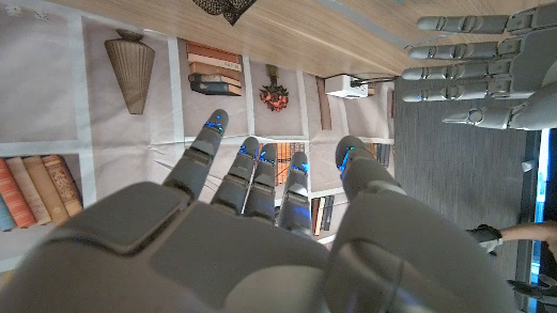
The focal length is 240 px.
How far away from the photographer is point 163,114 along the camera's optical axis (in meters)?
0.455

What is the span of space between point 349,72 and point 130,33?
0.553 metres

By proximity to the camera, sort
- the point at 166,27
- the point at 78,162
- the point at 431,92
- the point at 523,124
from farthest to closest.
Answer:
the point at 166,27 → the point at 78,162 → the point at 431,92 → the point at 523,124

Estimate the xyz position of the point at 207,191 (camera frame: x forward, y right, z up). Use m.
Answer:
(0.514, -0.155, -0.072)

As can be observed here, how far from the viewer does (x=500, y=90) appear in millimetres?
291

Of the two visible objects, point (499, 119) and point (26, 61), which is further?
point (26, 61)

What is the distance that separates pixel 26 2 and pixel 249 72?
1.249 feet

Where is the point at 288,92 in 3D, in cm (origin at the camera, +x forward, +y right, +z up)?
(65.8, 2.5, 16.2)

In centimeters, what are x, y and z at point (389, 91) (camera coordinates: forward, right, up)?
(99.0, 45.2, 24.5)

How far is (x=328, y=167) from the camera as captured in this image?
752mm

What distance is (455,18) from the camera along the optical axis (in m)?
0.302

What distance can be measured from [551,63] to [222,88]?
0.492 metres

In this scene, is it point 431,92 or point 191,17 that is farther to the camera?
point 191,17

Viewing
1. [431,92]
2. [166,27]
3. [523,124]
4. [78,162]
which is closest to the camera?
[523,124]

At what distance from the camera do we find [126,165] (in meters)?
0.421

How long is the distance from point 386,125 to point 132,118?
0.892 metres

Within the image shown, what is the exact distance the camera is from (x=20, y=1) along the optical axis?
33.5 centimetres

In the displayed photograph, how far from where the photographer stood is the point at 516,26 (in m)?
0.277

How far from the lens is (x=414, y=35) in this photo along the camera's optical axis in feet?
1.575

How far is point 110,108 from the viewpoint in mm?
404

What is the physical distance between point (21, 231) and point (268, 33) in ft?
1.650

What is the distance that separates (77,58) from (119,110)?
0.295ft

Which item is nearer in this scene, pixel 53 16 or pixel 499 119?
pixel 499 119
